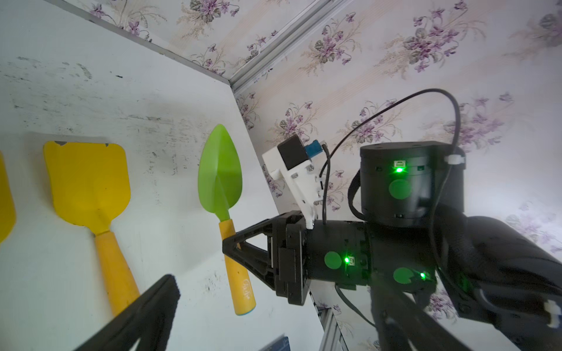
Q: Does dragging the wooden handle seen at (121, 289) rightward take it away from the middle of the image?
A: no
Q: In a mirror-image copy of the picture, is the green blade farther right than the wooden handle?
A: no
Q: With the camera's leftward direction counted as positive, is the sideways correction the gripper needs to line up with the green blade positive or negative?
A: positive
